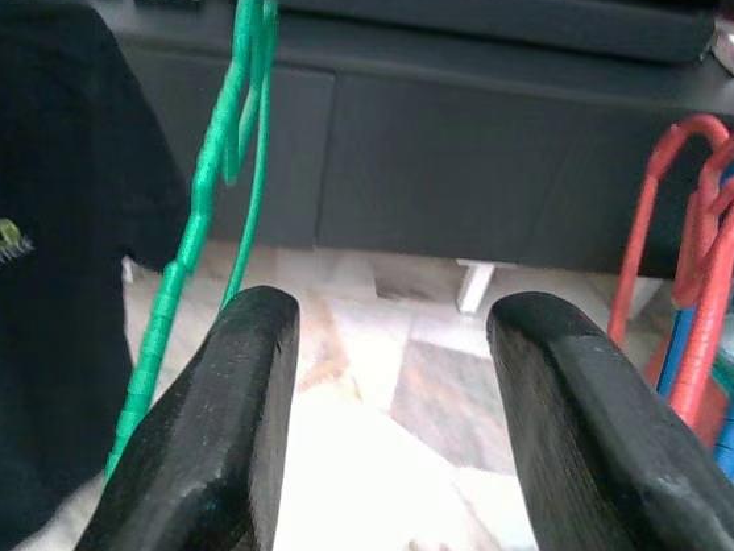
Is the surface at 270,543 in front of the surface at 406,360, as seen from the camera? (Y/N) Y
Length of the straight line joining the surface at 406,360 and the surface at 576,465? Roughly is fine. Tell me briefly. About 1.02 meters.
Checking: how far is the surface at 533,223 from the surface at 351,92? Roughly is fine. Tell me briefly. Approximately 0.38 meters.
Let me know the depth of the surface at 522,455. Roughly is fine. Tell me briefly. Close to 0.09 meters.
